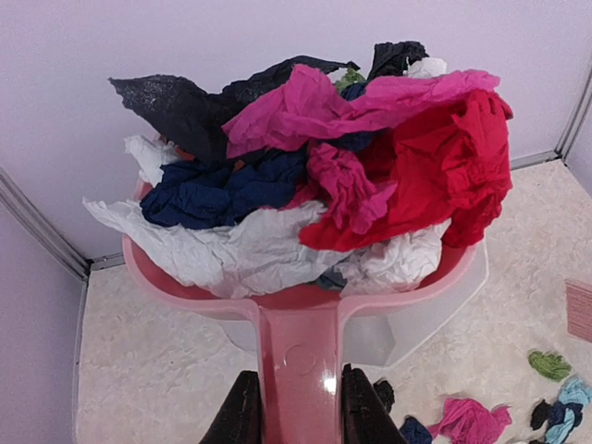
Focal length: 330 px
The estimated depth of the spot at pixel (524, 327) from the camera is 405 millimeters.
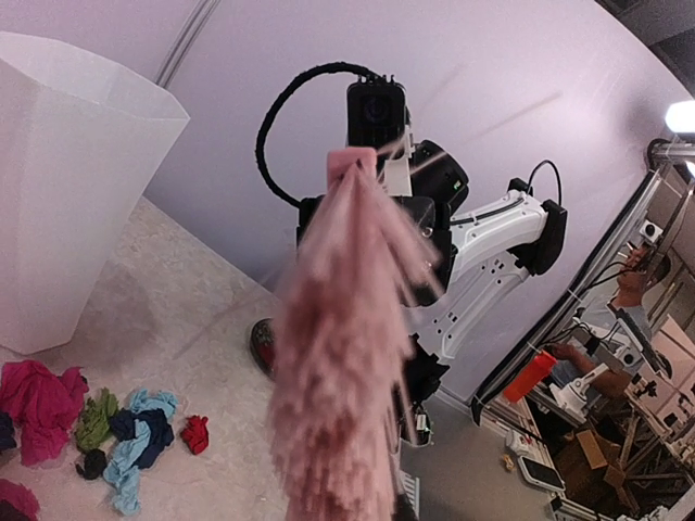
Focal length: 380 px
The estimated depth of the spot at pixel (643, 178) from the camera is 653 millimeters.
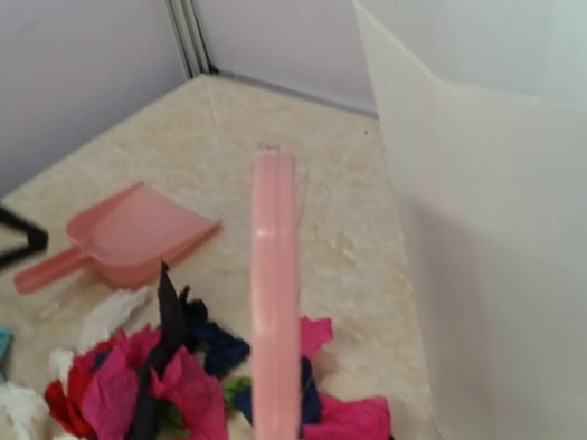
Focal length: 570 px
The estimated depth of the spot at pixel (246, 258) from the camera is 545 millimeters.
